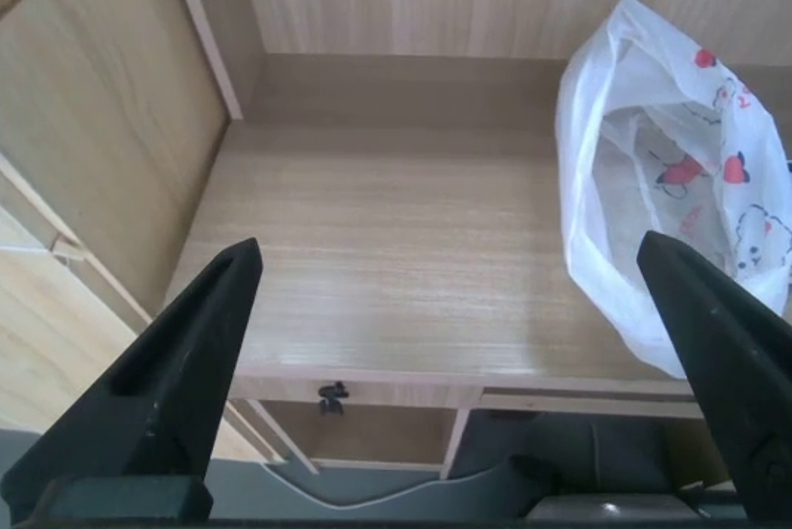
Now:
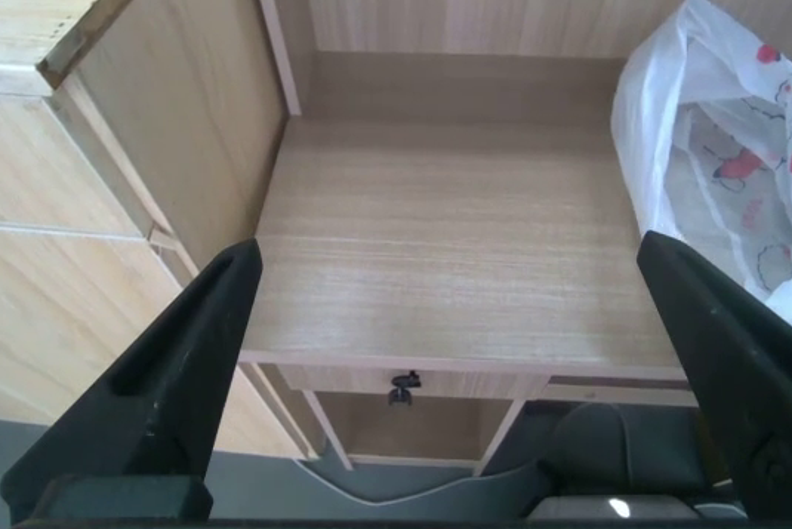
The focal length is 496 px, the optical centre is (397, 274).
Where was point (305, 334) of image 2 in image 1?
hidden
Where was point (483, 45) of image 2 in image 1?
[433, 47]
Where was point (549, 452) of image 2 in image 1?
[517, 456]
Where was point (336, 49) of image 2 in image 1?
[285, 51]
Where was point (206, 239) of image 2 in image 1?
[128, 248]
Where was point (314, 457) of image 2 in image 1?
[280, 460]
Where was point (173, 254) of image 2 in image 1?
[86, 264]
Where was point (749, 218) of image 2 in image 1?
[689, 225]
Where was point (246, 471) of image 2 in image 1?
[211, 475]
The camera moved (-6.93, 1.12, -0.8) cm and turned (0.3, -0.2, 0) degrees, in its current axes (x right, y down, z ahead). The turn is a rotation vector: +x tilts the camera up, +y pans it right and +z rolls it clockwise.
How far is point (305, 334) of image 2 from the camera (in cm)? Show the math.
Same point in image 1: hidden, so can't triangulate
Depth by eye ≈ 46.2 cm
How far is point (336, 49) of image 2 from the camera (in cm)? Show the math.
Same point in image 1: (285, 51)
Lens distortion: small
Without the rotation = (285, 51) rotated by (-0.3, 0.2, 0) degrees = (287, 54)
Shift in x = 287 - 336 = -49 px
Pixels from centre = 287 - 397 = -110 px
Depth = (focal length * move right - pixels from centre * move ahead) / shift = (496 * (-6.93) - (-110) * (-0.8)) / (-49) = (-3437.28 - 88) / (-49) = -3525.28 / (-49) = 71.9 cm
